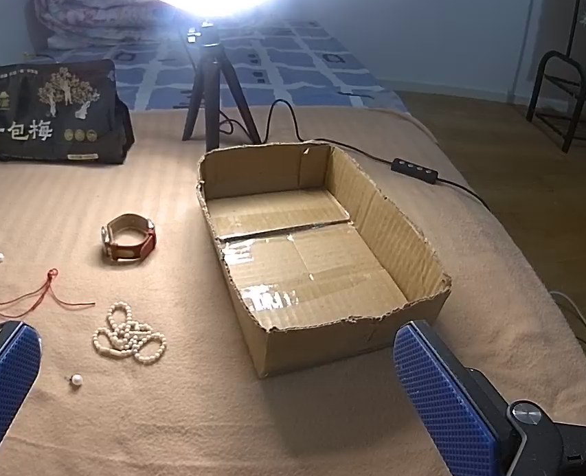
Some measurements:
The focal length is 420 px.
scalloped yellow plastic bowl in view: no
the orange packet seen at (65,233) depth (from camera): orange packet not visible
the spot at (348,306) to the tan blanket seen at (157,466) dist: 8.4 inches
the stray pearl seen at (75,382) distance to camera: 11.2 inches
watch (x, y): (130,238)
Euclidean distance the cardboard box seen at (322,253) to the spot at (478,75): 76.3 inches
